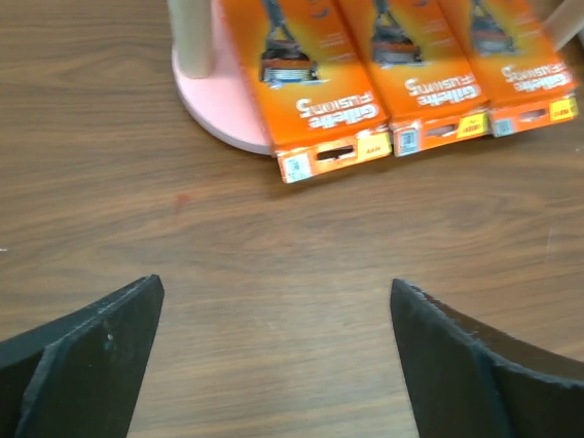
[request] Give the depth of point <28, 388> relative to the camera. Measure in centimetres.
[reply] 7
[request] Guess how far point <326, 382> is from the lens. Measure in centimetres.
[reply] 31
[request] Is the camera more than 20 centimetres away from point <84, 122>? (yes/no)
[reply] Yes.
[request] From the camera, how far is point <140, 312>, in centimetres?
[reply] 13
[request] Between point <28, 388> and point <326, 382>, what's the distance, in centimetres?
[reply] 26
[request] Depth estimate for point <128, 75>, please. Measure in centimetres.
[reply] 37
